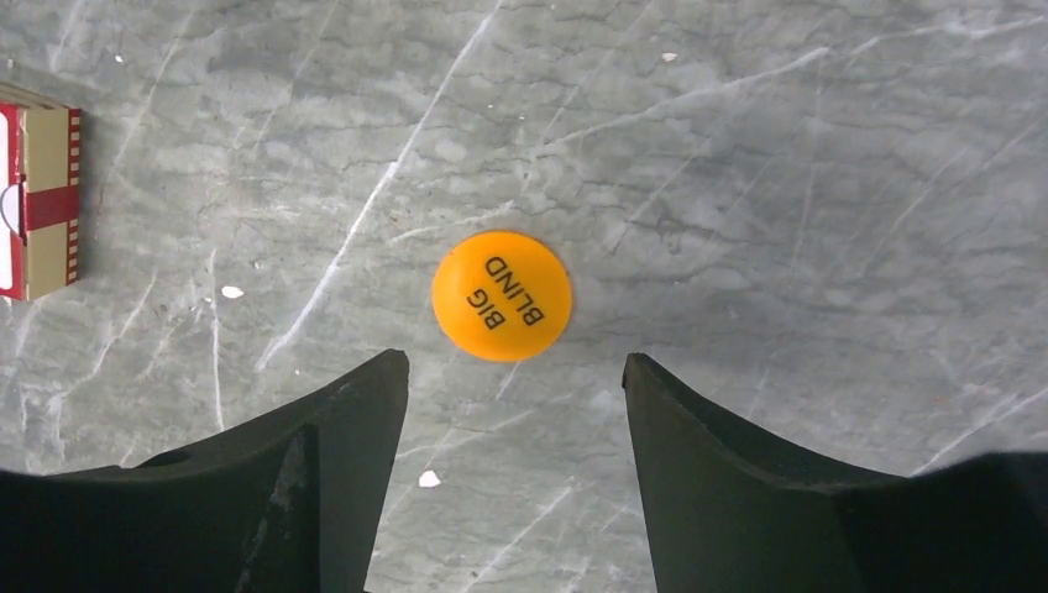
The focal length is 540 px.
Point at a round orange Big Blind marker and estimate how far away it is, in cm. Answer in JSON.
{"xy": [499, 281], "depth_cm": 18.7}
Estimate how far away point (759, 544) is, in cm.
6.0
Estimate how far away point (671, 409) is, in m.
0.10
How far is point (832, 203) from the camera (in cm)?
17.5
